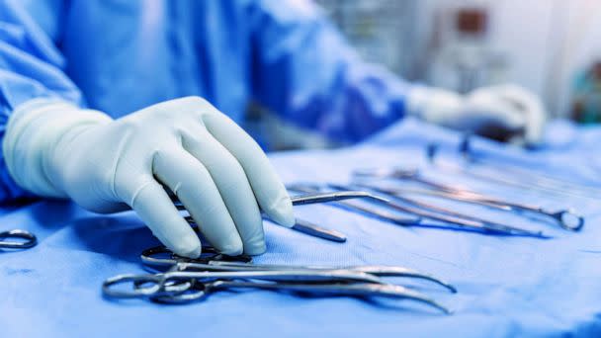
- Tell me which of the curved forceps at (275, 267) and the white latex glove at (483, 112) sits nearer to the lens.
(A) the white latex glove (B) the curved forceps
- B
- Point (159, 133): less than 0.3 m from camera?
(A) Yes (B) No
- B
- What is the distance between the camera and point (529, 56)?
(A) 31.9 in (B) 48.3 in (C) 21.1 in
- B
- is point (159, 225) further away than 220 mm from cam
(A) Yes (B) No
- A
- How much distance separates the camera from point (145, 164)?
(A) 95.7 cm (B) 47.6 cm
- B
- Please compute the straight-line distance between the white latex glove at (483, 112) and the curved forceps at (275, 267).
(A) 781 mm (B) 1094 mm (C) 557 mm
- C
